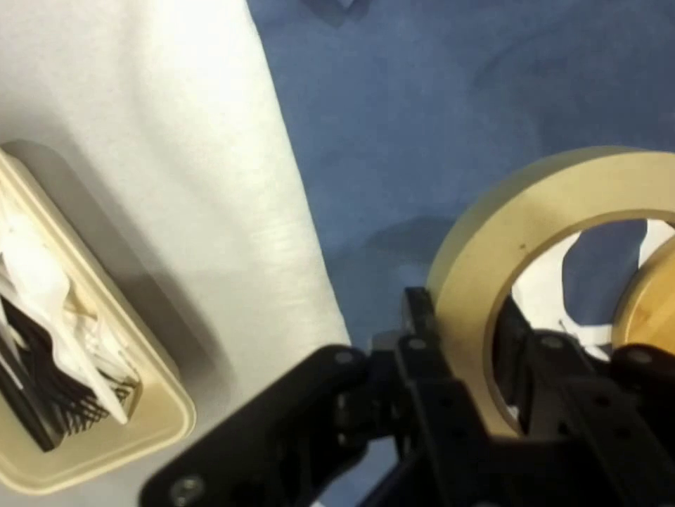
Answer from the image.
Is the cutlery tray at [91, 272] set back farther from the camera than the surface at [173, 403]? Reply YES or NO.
NO
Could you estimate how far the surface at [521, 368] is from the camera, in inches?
5.1
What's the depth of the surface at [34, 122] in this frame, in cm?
31.3
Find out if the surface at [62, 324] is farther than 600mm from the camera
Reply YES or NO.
NO
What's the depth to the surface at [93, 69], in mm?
297
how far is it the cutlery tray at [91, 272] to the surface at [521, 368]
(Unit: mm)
253
